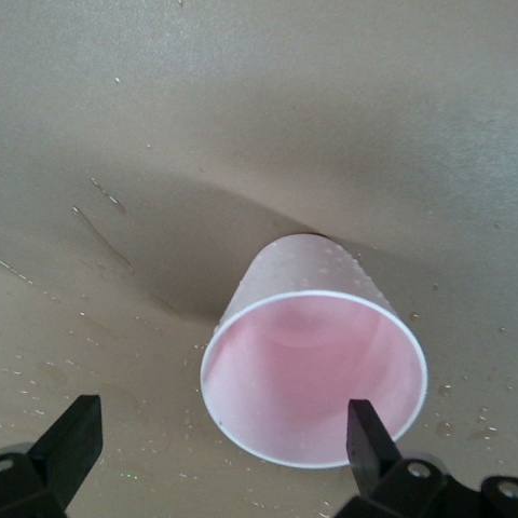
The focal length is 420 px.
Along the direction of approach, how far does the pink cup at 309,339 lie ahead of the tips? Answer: 6.0 cm
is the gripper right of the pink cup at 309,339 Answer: No
